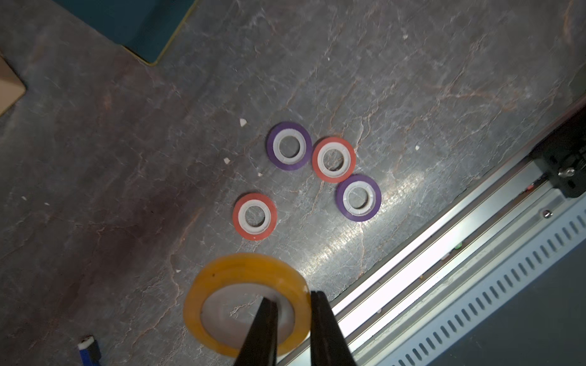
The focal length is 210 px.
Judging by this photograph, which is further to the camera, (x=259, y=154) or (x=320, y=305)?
(x=259, y=154)

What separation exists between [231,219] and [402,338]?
0.845 ft

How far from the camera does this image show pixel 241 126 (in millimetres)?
262

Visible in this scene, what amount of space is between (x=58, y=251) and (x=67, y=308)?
0.233 feet

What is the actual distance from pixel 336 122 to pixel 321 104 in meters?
0.03

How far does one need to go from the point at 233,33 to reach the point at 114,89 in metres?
0.16

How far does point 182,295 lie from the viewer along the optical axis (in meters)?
0.27

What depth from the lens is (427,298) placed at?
0.872 ft

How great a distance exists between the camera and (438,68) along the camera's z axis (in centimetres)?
25.8

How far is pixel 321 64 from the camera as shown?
258 millimetres

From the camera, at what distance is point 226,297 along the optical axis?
3.47 inches

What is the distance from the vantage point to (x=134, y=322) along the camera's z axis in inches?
10.73

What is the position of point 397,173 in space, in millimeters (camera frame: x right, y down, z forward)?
(130, -11, 263)

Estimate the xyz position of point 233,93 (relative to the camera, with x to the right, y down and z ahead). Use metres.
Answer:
(-0.073, -0.102, 0.260)

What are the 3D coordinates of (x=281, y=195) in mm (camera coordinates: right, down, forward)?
(-14, 15, 265)

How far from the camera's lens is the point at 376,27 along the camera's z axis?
256 millimetres

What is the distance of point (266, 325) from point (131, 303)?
298 millimetres

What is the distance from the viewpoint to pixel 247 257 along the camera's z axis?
3.26 inches

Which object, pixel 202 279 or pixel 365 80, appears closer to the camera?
pixel 202 279

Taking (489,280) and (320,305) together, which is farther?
(489,280)

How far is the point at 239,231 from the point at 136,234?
0.433ft
